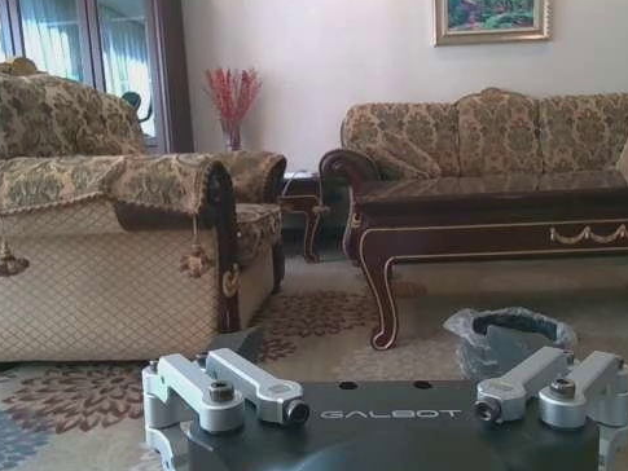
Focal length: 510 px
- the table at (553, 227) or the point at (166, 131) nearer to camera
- the table at (553, 227)
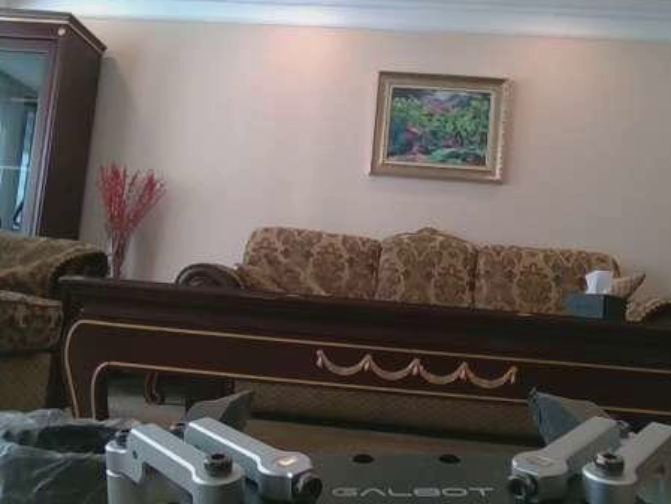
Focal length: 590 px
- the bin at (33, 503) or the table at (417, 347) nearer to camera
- the bin
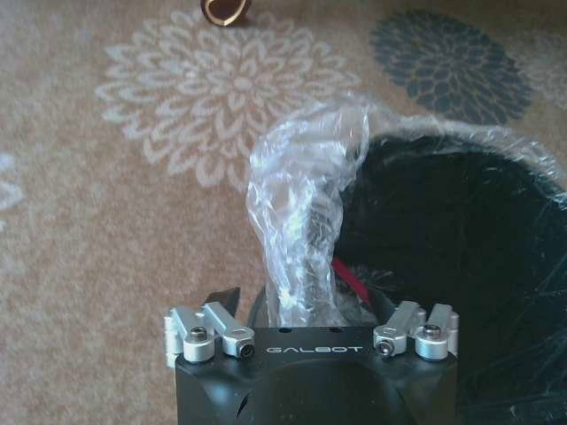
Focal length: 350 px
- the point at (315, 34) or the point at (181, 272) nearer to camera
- the point at (181, 272)
